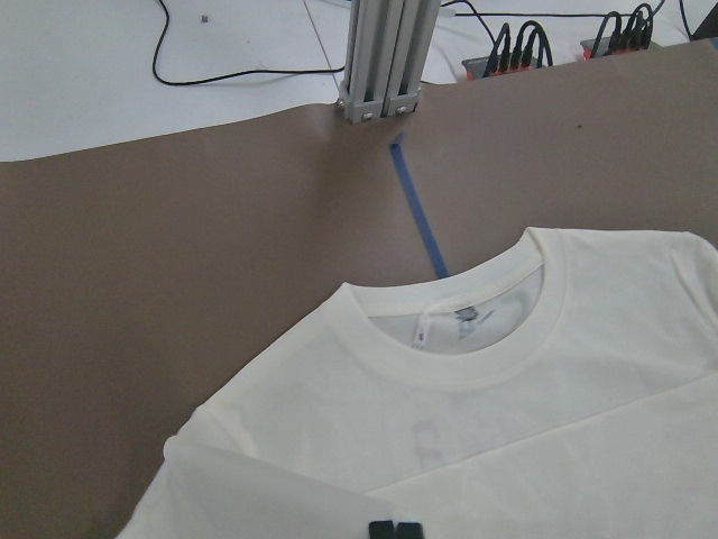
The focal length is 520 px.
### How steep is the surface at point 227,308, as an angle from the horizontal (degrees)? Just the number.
0

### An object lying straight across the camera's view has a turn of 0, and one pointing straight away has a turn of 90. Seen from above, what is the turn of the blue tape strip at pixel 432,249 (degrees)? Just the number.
77

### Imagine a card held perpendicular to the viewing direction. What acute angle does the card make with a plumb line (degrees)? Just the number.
63

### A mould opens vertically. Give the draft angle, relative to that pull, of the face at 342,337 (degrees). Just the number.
89

